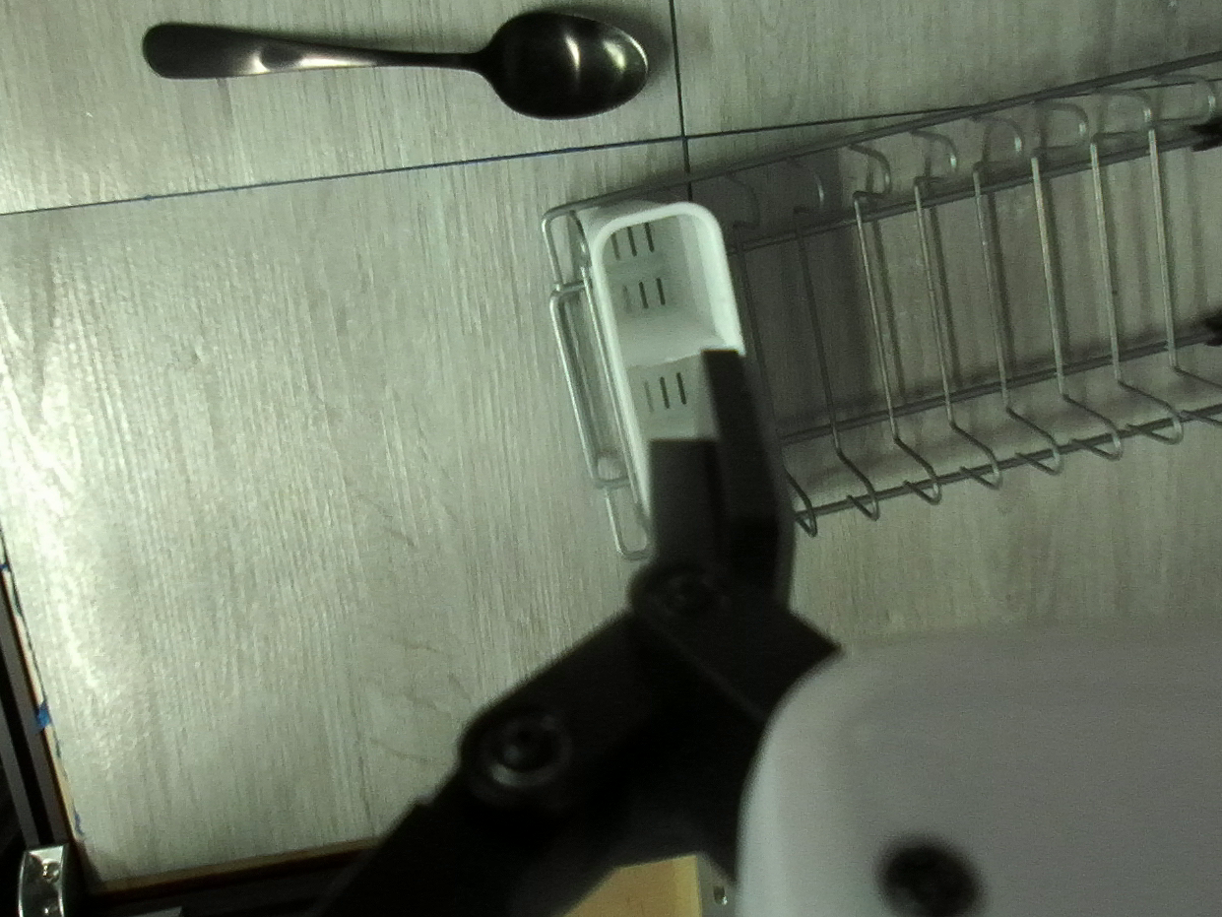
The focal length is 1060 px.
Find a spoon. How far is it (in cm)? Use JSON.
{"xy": [560, 61], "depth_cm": 42.5}
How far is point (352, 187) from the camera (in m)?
0.433
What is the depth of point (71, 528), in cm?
45.3
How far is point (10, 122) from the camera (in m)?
0.413
